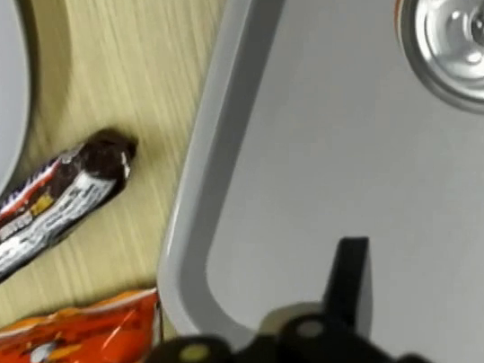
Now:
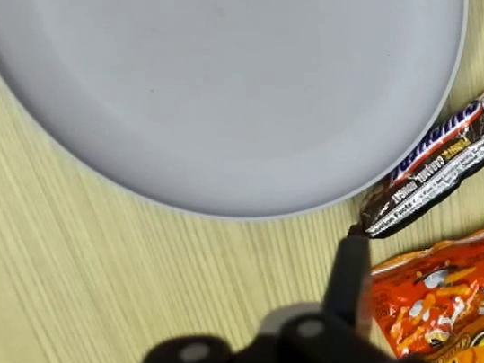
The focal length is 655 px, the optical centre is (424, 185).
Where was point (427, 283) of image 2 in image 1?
[32, 357]
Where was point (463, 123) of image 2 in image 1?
[45, 176]
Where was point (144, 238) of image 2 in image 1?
out of view
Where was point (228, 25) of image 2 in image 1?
out of view
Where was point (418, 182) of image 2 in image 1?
out of view
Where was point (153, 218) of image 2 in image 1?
out of view
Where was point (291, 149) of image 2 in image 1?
out of view
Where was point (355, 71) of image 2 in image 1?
out of view
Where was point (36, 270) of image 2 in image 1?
out of view
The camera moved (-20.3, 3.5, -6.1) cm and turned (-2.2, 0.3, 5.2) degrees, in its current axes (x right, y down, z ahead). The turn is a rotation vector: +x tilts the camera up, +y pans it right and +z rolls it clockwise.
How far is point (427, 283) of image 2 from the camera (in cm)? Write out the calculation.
Match in image 1: (32, 357)
Lens distortion: small
With the camera's turn undone = (32, 357) rotated by (2.2, -0.3, -5.2) degrees = (47, 365)
Disparity in x = 47 - 427 = -380 px
Pixels from centre = 47 - 424 = -377 px
Depth = (focal length * move right - pixels from centre * move ahead) / disparity = (655 * (-20.3) - (-377) * (-6.1)) / (-380) = (-13296.5 - 2299.7) / (-380) = -15596.2 / (-380) = 41.0 cm
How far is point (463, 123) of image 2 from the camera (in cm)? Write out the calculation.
Match in image 1: (45, 176)
Lens distortion: small
With the camera's turn undone = (45, 176) rotated by (2.2, -0.3, -5.2) degrees = (40, 185)
Disparity in x = 40 - 463 = -423 px
Pixels from centre = 40 - 424 = -384 px
Depth = (focal length * move right - pixels from centre * move ahead) / disparity = (655 * (-20.3) - (-384) * (-6.1)) / (-423) = (-13296.5 - 2342.4) / (-423) = -15638.9 / (-423) = 37.0 cm
